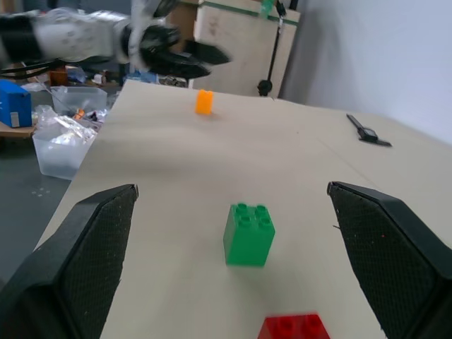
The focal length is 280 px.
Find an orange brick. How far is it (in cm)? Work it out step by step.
Pixel: (204, 101)
Endpoints: (195, 101), (213, 103)
Size in the image = sqrt((213 - 195)^2 + (103 - 101)^2) = 18 px
Actual size: about 3.6 cm
Distance from the camera = focal length * actual size / size in the image = 280 * 3.6 / 18 = 56.0 cm
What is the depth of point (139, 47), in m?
0.339
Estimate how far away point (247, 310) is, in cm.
18.8
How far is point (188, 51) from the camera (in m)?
0.370
